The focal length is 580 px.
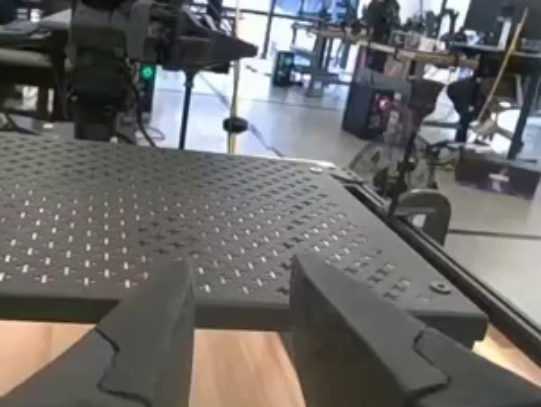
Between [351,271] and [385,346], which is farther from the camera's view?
[351,271]

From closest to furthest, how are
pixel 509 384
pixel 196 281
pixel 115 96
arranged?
pixel 509 384 → pixel 196 281 → pixel 115 96

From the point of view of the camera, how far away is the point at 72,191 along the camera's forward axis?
29.8 centimetres

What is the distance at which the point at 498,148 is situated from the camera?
4807mm

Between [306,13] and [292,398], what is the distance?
527.6 centimetres

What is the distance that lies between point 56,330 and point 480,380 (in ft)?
1.290

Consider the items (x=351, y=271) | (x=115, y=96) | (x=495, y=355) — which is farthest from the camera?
(x=115, y=96)

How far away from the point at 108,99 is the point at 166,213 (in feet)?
1.470

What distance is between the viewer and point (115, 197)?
300 millimetres

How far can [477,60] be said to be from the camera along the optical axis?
4692mm

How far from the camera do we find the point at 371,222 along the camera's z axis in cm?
34.3

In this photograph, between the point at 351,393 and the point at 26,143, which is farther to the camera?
the point at 26,143

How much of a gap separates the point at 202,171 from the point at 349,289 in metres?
0.286

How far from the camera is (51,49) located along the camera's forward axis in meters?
1.194

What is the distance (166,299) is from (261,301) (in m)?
0.151

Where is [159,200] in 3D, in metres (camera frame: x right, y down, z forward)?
(-0.061, -0.002, 0.311)

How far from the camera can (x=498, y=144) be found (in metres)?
4.835

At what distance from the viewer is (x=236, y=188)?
354 millimetres

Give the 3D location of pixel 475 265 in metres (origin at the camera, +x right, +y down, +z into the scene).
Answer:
(0.978, 0.297, 3.000)

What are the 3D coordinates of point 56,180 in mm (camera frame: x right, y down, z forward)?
(-118, -12, 308)

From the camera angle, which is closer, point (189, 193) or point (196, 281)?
point (196, 281)

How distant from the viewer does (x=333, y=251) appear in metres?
0.294

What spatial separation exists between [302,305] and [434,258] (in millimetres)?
590
